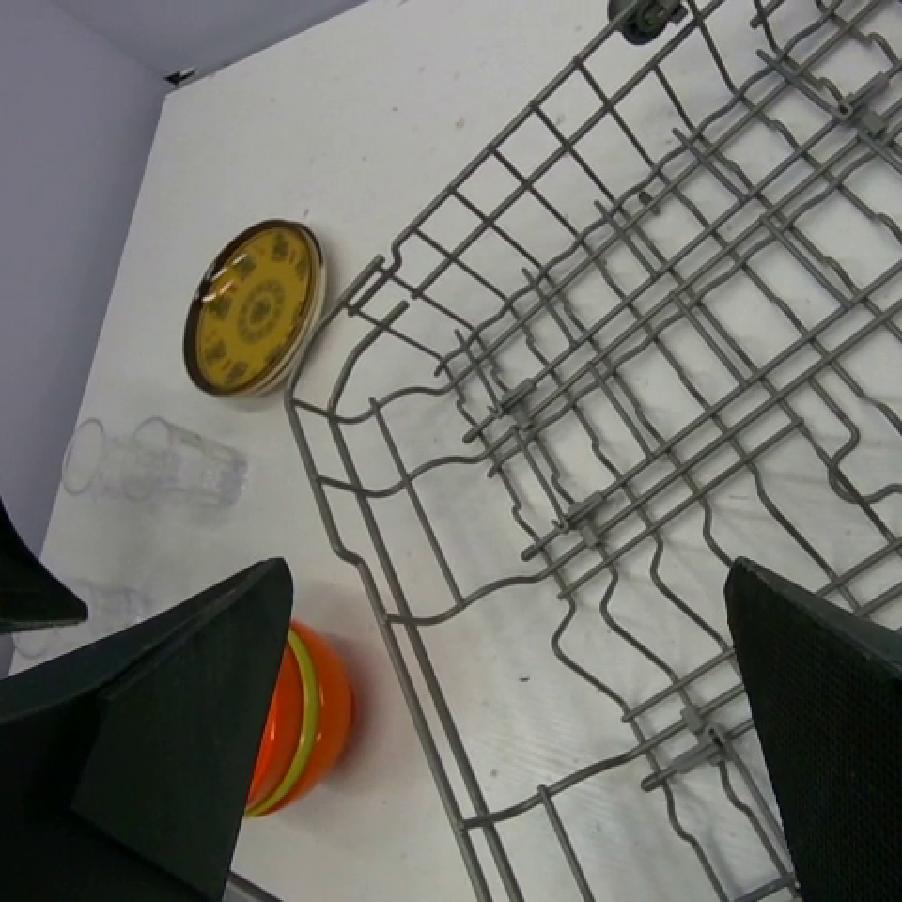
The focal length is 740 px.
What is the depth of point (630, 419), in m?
0.395
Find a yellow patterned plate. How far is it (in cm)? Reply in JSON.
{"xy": [258, 301], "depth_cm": 59.7}
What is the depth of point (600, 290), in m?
0.426
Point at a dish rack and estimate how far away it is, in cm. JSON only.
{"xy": [716, 314], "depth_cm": 38.1}
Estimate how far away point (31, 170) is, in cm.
76.0
